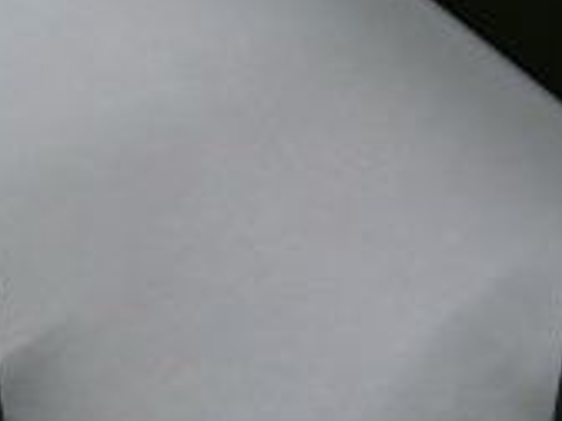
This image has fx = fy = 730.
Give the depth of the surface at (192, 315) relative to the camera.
roughly 10.8 centimetres

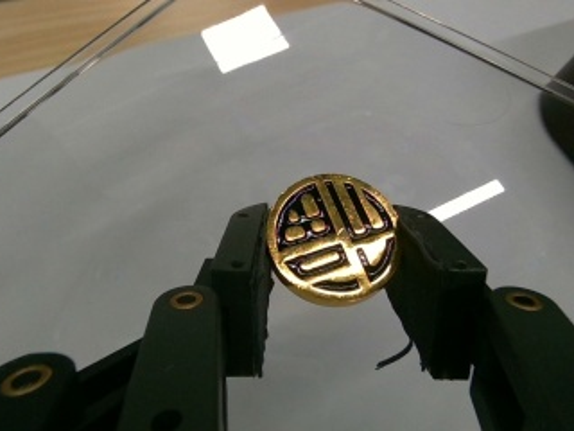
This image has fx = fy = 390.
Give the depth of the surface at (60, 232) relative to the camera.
roughly 17.5 centimetres

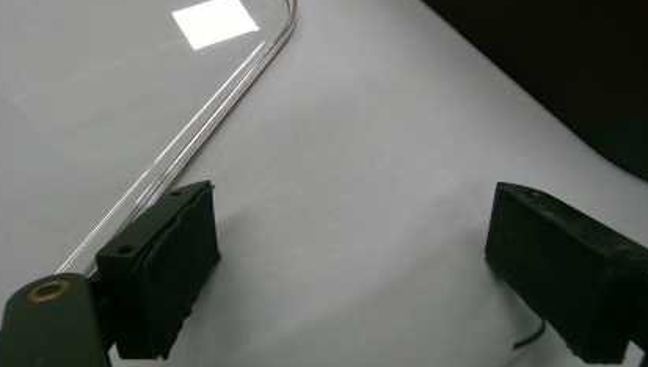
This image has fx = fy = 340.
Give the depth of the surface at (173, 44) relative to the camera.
roughly 14.3 centimetres

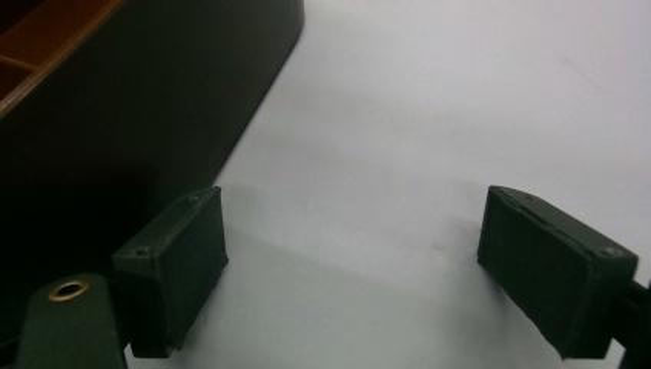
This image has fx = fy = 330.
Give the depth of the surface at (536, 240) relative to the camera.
roughly 8.0 centimetres

